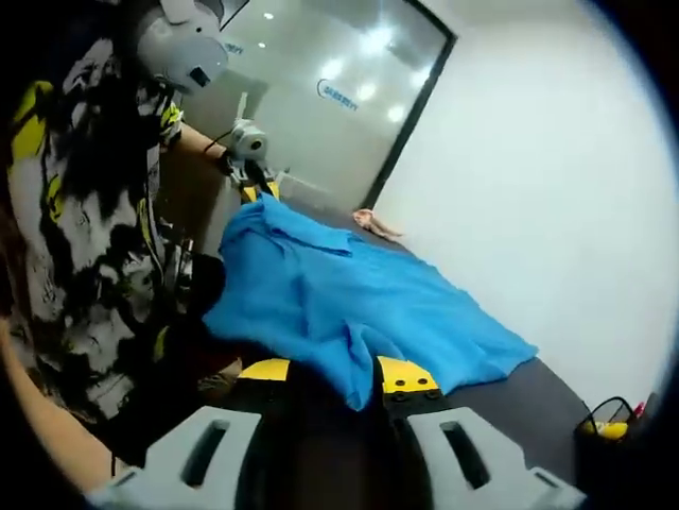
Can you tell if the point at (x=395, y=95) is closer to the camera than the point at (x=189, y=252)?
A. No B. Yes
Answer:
A.
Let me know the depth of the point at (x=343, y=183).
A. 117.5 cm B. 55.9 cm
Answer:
A.
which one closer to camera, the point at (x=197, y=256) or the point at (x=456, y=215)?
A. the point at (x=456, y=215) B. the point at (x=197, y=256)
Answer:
B.
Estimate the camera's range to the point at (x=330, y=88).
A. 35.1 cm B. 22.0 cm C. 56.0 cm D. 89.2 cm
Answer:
D.
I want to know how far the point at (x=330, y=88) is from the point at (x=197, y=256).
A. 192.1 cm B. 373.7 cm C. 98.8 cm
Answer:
C.
